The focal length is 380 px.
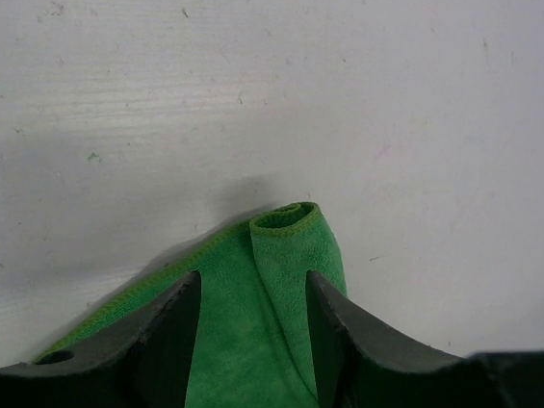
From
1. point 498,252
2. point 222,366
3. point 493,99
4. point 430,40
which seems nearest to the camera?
point 222,366

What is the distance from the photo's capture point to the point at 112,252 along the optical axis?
0.649ft

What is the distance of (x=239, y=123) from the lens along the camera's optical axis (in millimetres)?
223

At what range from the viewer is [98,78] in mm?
185

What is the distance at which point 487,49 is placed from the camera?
0.321m

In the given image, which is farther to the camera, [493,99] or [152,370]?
[493,99]

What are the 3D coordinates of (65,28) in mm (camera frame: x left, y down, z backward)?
(96, -82, -176)

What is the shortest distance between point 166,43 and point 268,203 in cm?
10.7

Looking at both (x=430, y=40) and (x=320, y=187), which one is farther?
(x=430, y=40)

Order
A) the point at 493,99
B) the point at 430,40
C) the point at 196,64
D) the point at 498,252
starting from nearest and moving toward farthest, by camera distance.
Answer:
1. the point at 196,64
2. the point at 430,40
3. the point at 493,99
4. the point at 498,252

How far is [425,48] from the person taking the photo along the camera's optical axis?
0.286 m

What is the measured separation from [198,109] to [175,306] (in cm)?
13.3

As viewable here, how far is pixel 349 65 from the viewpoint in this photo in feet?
0.836

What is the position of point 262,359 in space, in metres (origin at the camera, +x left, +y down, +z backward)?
(0.006, 0.101, -0.240)

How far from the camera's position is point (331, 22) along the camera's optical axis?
244mm

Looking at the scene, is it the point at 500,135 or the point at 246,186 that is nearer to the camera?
the point at 246,186

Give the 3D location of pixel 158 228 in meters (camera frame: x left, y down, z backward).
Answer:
(0.063, 0.014, -0.208)

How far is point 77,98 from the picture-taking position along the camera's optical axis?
182 mm

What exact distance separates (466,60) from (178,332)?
1.042ft

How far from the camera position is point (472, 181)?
33.6cm

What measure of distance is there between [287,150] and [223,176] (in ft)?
0.150

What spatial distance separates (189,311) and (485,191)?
0.323 m

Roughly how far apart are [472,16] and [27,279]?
0.363m
